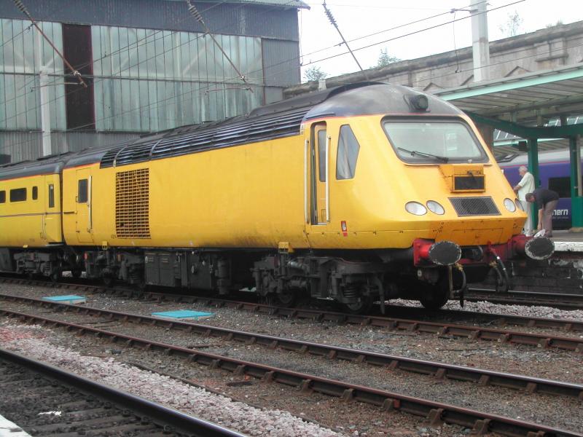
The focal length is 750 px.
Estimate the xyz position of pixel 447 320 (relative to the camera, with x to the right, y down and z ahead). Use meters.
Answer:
(2.23, 1.46, 10.73)

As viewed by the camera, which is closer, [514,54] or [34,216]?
[34,216]

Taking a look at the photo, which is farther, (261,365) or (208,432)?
(261,365)

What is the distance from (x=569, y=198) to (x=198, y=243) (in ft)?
67.1

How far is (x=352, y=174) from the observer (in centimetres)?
998

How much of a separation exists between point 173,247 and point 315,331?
15.0ft

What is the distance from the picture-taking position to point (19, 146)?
1517 inches

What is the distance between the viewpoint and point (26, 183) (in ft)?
63.2

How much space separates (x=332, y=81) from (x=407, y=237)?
30.9 m

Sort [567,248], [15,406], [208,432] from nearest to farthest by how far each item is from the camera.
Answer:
[208,432], [15,406], [567,248]

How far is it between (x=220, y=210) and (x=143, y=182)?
108 inches

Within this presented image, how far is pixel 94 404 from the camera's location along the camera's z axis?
6598mm

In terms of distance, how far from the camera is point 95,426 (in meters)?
5.95

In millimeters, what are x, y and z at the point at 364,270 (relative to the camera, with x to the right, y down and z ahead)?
(969, 696, 10039)

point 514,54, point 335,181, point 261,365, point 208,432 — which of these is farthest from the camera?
point 514,54

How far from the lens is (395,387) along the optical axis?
23.1ft

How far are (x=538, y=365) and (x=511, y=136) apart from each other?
2937cm

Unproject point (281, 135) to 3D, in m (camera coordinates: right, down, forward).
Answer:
(-0.14, -1.23, 11.06)

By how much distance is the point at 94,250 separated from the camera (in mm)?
17125

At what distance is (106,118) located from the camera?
39.9 metres

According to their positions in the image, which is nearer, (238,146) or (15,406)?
(15,406)

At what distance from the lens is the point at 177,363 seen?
8648mm

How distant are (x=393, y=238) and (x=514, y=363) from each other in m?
2.31
